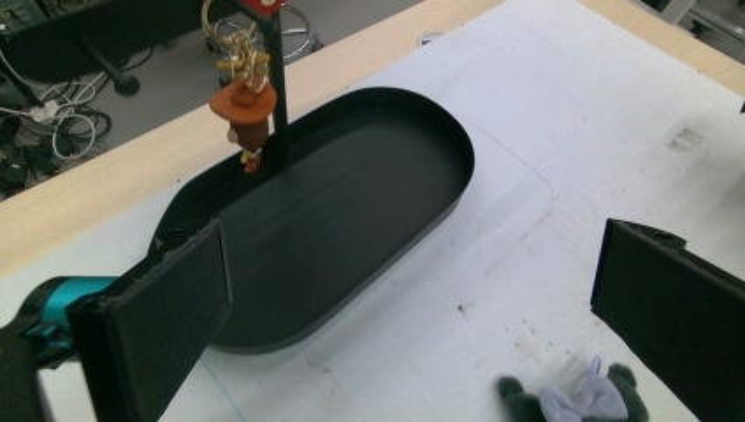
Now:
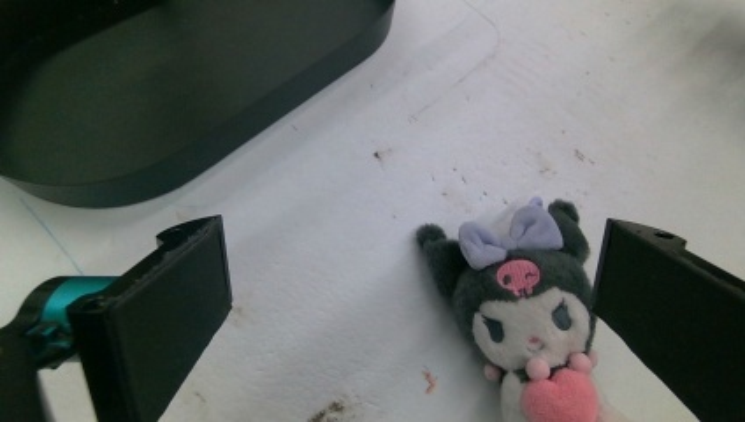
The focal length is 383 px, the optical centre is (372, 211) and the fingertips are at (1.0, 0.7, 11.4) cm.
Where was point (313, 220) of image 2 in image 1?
[413, 368]
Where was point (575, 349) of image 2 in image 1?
out of view
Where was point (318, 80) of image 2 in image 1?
[413, 242]
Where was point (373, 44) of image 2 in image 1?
[453, 207]
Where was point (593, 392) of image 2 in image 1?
out of view
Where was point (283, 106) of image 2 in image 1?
[386, 265]
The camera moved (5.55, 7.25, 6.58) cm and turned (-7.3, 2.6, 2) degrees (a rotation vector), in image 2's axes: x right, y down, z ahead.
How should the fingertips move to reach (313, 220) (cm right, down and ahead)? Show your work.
In image 1: (413, 368)
Lens distortion: small
Corrected for the turn = (413, 368) rotated by (7.3, -2.6, -2) degrees = (399, 312)
Shift in y = 312 - 220 = 92 px
Pixels from centre = 312 - 211 = 101 px
Depth = (focal length * move down - pixels from centre * move ahead) / shift = (383 * 7.25 - 101 * 6.58) / 92 = (2776.75 - 664.58) / 92 = 2112.17 / 92 = 23.0 cm
Right of the camera = (x - centre x) * depth / focal length = (313 - 372) * 23.0 / 383 = -3.5 cm
Down from the camera = (y - centre y) * depth / focal length = (220 - 211) * 23.0 / 383 = 0.5 cm
From the fingertips = (right, down, depth) - fingertips = (-3.5, 0.5, 23.0) - (1.0, 0.7, 11.4) = (-4.5, -0.2, 11.6) cm
Is that point where the fingertips would close? no
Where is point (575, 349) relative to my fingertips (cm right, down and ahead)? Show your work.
In image 1: out of view, so can't triangulate
Estimated depth: about 16.7 cm
Right of the camera = (x - centre x) * depth / focal length = (575 - 372) * 16.7 / 383 = 8.9 cm
Down from the camera = (y - centre y) * depth / focal length = (349 - 211) * 16.7 / 383 = 6.0 cm
From the fingertips = (right, down, depth) - fingertips = (8.9, 6.0, 16.7) - (1.0, 0.7, 11.4) = (7.9, 5.3, 5.3) cm
Is that point where the fingertips would close? no
